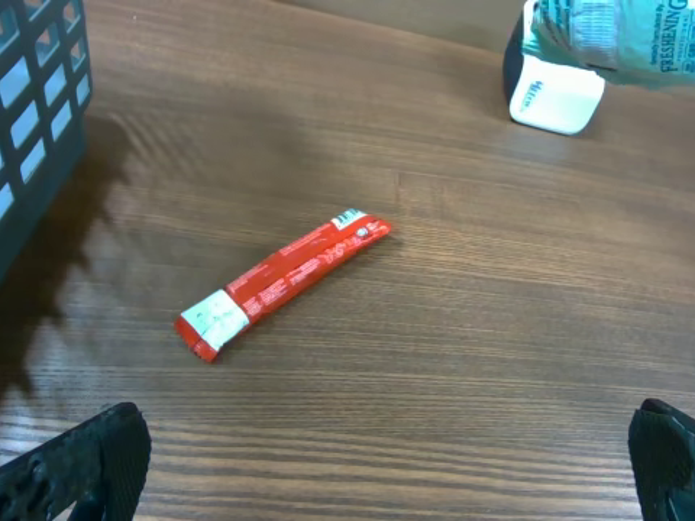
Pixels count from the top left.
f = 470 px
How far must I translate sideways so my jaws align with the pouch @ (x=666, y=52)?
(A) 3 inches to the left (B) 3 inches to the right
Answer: (B)
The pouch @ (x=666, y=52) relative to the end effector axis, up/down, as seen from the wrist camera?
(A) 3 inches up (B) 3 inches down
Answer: (A)
